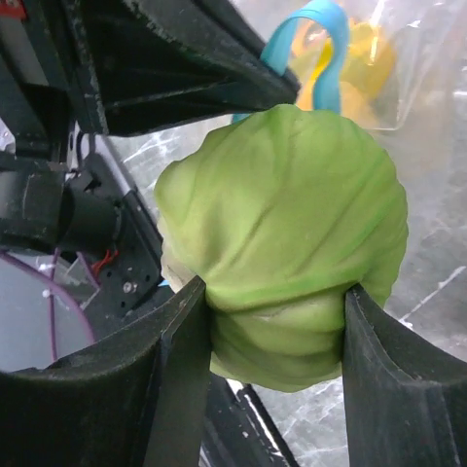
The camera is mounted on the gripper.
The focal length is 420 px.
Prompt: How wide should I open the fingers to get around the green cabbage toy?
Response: 6.9 cm

